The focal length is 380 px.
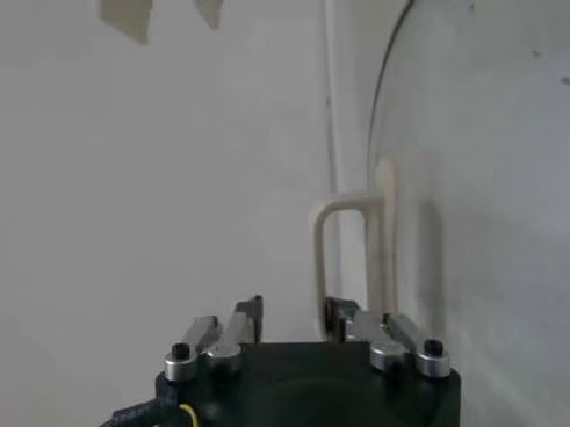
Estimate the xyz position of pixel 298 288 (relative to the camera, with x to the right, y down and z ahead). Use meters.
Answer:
(0.021, 0.117, 0.595)

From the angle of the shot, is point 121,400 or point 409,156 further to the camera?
point 121,400

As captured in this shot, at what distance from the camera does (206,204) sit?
571 millimetres

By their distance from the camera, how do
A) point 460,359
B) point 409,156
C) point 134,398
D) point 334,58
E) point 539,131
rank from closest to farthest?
point 539,131 < point 460,359 < point 409,156 < point 334,58 < point 134,398

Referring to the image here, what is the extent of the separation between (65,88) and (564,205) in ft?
1.986

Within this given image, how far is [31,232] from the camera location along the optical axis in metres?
0.566

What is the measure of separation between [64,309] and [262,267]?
0.320 metres

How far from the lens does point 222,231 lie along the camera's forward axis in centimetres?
57.8

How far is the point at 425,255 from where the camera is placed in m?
0.247

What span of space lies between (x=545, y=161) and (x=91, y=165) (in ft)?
1.863

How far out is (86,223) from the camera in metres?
0.567

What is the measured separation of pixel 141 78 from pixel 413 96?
428mm

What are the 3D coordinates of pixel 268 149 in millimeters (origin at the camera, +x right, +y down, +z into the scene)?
(-24, -94, 563)

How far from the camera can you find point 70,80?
536mm

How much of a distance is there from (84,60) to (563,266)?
60.2cm

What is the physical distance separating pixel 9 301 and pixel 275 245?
42.6 centimetres

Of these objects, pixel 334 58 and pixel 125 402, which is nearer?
pixel 334 58

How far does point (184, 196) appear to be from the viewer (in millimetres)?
568

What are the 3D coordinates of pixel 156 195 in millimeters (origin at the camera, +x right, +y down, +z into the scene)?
(-193, -27, 566)

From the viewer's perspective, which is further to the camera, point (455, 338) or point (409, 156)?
point (409, 156)

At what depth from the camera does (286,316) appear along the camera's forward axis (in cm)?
60.1

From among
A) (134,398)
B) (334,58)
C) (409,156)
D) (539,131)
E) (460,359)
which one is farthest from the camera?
(134,398)

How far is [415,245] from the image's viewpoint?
0.273 m
